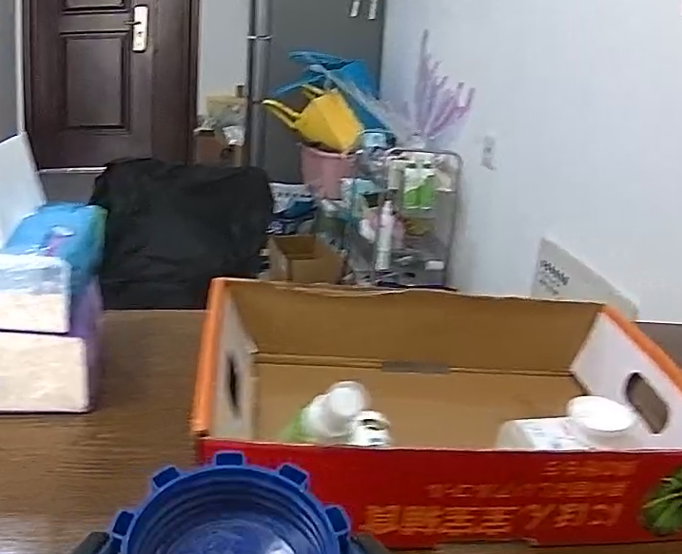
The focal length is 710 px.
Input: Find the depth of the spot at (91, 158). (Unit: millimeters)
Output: 4654 mm
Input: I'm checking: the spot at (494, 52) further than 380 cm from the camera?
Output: No
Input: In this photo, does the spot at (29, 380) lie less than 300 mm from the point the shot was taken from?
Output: No
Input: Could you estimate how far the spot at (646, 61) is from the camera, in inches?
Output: 50 in
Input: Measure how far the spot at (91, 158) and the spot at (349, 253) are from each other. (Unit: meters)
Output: 2.88 m
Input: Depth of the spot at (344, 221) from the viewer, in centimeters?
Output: 254 cm
